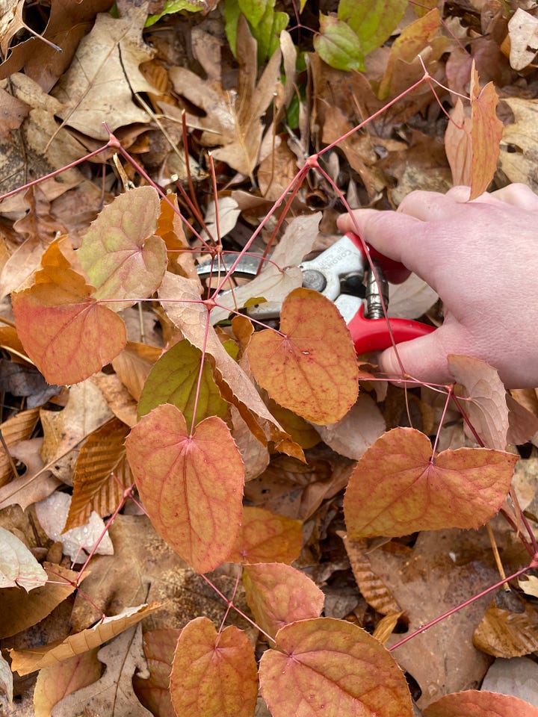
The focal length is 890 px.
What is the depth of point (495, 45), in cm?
66.1
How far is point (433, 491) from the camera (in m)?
0.488
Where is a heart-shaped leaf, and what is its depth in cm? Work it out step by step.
Pixel: (188, 484)
Endpoints: (160, 406), (218, 563)
Apparent span = sqrt((218 - 160)^2 + (563 - 406)^2) = 167 px
Physical span: about 8.3 cm
Distance from the camera = focal length * physical span / apparent span = 890 * 8.3 / 167 = 44.2 cm
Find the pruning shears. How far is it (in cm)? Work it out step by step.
Pixel: (347, 290)
Endpoints: (199, 266), (432, 326)
Apparent span = sqrt((432 - 199)^2 + (326 - 266)^2) = 241 px
Physical span: about 15.4 cm
Distance from the camera = focal length * physical span / apparent span = 890 * 15.4 / 241 = 56.9 cm
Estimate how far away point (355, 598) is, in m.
0.579
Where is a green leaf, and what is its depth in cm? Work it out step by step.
Pixel: (182, 385)
Endpoints: (151, 370), (227, 405)
Apparent span = sqrt((227 - 151)^2 + (405 - 370)^2) = 84 px
Physical span: about 4.7 cm
Distance from the camera = focal length * physical span / apparent span = 890 * 4.7 / 84 = 49.8 cm
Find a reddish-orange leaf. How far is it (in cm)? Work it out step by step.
Pixel: (423, 486)
Endpoints: (345, 495), (511, 477)
Apparent span = sqrt((511 - 345)^2 + (495 - 477)^2) = 167 px
Physical span: about 9.0 cm
Distance from the camera = focal length * physical span / apparent span = 890 * 9.0 / 167 = 48.0 cm
